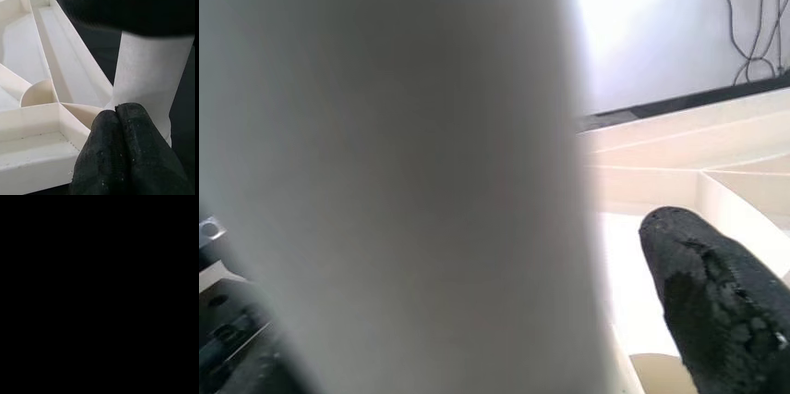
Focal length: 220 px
Under 20 cm from the camera, the leg at (x=149, y=82)? True or false?
true
Given the spot at (x=180, y=34) and the spot at (x=181, y=130), return the one farther from the camera.
The spot at (x=181, y=130) is farther.
Along the viewing direction, how far away is the spot at (x=181, y=2)? Round it.
Depth: 6 cm.
Looking at this photo, is the spot at (x=159, y=18) farther from the camera than the spot at (x=35, y=136)? True or false?
false
